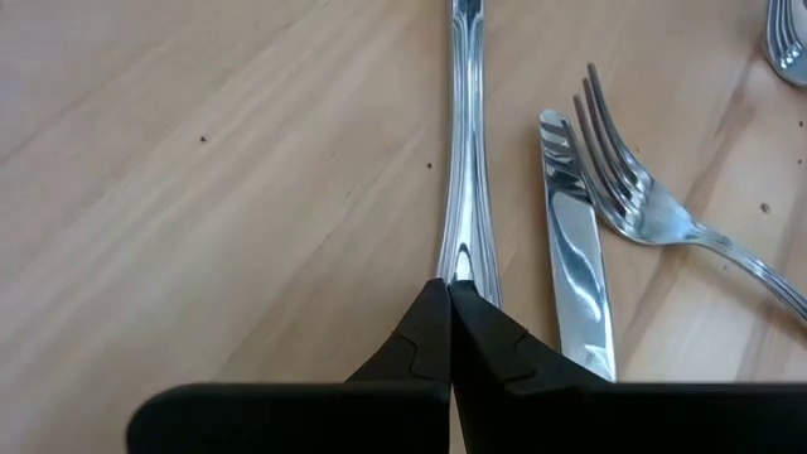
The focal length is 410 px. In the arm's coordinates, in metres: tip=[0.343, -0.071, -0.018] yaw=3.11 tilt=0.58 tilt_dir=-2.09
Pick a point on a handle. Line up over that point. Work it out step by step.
Handle: pixel (467, 264)
Spot straight below the gripper: (444, 302)
Offset right in the image ≈ 0.004 m
Offset up in the image ≈ 0.010 m
Image right, in the arm's axes = (cos(yaw), sin(yaw)) = (cos(3.11), sin(3.11)) = (-1.000, 0.032)
Image up, in the arm's axes = (-sin(yaw), cos(yaw)) = (-0.032, -1.000)
Move = offset right × image right + offset up × image up = 0.004 × (-1.000, 0.032) + 0.010 × (-0.032, -1.000) = (-0.004, -0.010) m
Target = tip + move = (0.343, -0.071) + (-0.004, -0.010) = (0.339, -0.081) m
Length of the move = √((-0.004)² + (-0.010)²) = 0.011 m
Lined up before moving (within 0.02 m)? 0.011 < 0.02, so yes
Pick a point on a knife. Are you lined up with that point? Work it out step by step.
Knife: pixel (575, 251)
Spot straight below the gripper: (444, 302)
Offset right in the image ≈ 0.035 m
Offset up in the image ≈ 0.014 m
Image right, in the arm's axes = (cos(yaw), sin(yaw)) = (cos(3.11), sin(3.11)) = (-1.000, 0.032)
Image up, in the arm's axes = (-sin(yaw), cos(yaw)) = (-0.032, -1.000)
Move = offset right × image right + offset up × image up = 0.035 × (-1.000, 0.032) + 0.014 × (-0.032, -1.000) = (-0.035, -0.013) m
Target = tip + move = (0.343, -0.071) + (-0.035, -0.013) = (0.308, -0.084) m
Length of the move = √((-0.035)² + (-0.013)²) = 0.037 m
Lined up (within 0.02 m)? 0.037 ≥ 0.02, so no
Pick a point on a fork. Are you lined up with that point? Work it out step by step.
Fork: pixel (639, 209)
Spot straight below the gripper: (444, 302)
Offset right in the image ≈ 0.058 m
Offset up in the image ≈ 0.027 m
Image right, in the arm's axes = (cos(yaw), sin(yaw)) = (cos(3.11), sin(3.11)) = (-1.000, 0.032)
Image up, in the arm's axes = (-sin(yaw), cos(yaw)) = (-0.032, -1.000)
Move = offset right × image right + offset up × image up = 0.058 × (-1.000, 0.032) + 0.027 × (-0.032, -1.000) = (-0.059, -0.025) m
Target = tip + move = (0.343, -0.071) + (-0.059, -0.025) = (0.284, -0.096) m
Length of the move = √((-0.059)² + (-0.025)²) = 0.064 m
Lined up (within 0.02 m)? 0.064 ≥ 0.02, so no
